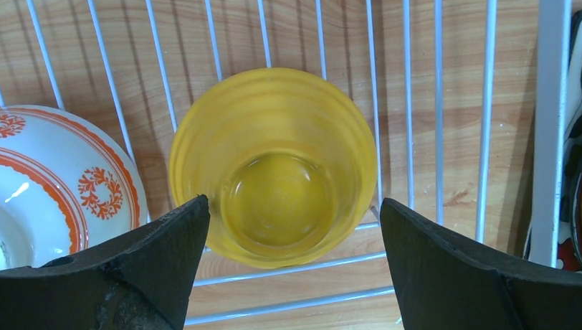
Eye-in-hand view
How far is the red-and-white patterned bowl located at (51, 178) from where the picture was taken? 14.5 centimetres
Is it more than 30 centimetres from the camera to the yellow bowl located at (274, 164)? nope
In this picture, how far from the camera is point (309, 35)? 20.0 centimetres
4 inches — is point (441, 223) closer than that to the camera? nope
